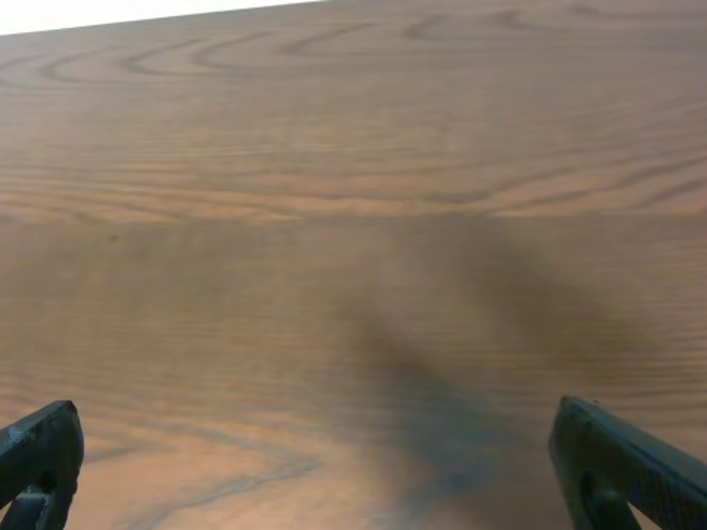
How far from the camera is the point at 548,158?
0.390 meters

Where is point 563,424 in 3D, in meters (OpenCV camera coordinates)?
(0.040, 0.031, 0.095)

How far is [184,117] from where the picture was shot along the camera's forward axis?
1.528 ft

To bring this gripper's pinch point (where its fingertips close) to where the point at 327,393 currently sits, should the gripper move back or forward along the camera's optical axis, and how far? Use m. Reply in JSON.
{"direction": "forward", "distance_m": 0.198}

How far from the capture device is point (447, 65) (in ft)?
1.548

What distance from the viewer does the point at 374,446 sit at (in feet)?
0.894

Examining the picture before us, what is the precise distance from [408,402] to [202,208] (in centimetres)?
23.0

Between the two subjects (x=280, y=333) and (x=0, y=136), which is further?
(x=0, y=136)

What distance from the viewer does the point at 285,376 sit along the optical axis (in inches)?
11.84

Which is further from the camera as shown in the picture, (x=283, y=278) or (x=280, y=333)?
(x=283, y=278)

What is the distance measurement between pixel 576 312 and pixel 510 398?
0.074 metres

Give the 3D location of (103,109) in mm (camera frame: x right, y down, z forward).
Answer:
(-267, -166, 486)

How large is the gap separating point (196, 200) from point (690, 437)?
0.367m

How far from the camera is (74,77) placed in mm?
531

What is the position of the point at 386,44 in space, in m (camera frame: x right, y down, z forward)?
(0.034, -0.231, 0.502)

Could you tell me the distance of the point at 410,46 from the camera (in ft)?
1.628

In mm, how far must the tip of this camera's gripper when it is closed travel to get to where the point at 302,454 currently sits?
194

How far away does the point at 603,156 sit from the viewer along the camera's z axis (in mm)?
386

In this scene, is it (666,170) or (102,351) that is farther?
(666,170)

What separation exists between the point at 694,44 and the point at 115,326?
55.1 cm

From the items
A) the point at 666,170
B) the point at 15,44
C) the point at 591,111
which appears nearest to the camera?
the point at 666,170

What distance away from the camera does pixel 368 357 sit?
0.998 feet

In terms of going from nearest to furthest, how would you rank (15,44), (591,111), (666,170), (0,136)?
1. (666,170)
2. (591,111)
3. (0,136)
4. (15,44)

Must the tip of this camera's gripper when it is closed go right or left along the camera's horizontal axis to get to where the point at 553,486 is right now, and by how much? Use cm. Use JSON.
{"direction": "right", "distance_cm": 11.1}

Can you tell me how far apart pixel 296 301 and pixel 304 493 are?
0.124m

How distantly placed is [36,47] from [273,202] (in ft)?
1.504

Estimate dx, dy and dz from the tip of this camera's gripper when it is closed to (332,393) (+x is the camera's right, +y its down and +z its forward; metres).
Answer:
(-0.005, 0.044, 0.198)
